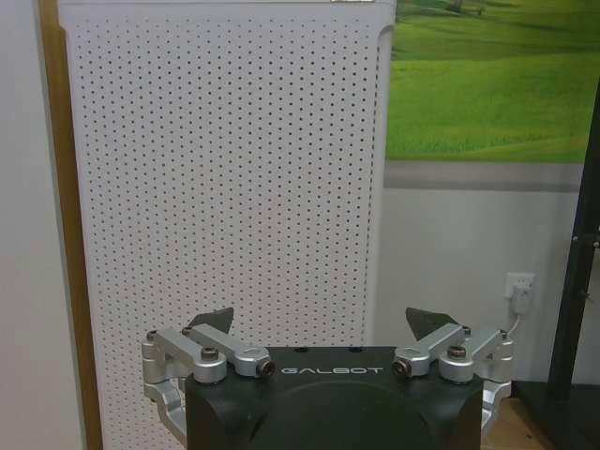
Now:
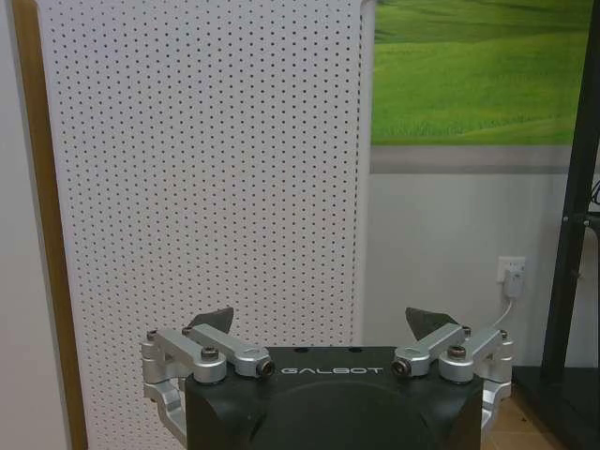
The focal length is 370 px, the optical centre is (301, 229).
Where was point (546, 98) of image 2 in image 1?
[558, 117]
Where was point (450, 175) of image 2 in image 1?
[460, 191]
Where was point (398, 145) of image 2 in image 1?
[410, 161]
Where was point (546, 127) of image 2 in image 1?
[557, 146]
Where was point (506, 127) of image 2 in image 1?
[518, 145]
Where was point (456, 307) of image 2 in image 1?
[463, 321]
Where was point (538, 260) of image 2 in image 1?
[547, 277]
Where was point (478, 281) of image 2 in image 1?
[486, 296]
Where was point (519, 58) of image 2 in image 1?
[533, 77]
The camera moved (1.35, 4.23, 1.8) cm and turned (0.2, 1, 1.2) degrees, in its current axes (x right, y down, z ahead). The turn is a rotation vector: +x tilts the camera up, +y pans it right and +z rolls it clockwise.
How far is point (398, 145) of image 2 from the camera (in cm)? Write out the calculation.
Same point in image 1: (410, 161)
Lens distortion: small
With the camera's turn undone = (410, 161) rotated by (-0.2, -1, -1.2) degrees = (402, 160)
Parallax in y = 160 - 145 = 15 px
Pixels from centre = 160 - 229 = -69 px
Depth = (focal length * move down - pixels from centre * move ahead) / parallax = (370 * 4.23 - (-69) * 1.8) / 15 = (1565.1 - (-124.2)) / 15 = 1689.3 / 15 = 112.6 cm
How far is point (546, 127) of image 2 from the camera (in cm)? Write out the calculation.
Same point in image 1: (557, 146)
Lens distortion: small
With the camera's turn undone = (557, 146) rotated by (-0.2, -1, -1.2) degrees = (546, 143)
Parallax in y = 143 - 127 = 16 px
Pixels from centre = 143 - 229 = -86 px
Depth = (focal length * move down - pixels from centre * move ahead) / parallax = (370 * 4.23 - (-86) * 1.8) / 16 = (1565.1 - (-154.8)) / 16 = 1719.9 / 16 = 107.5 cm
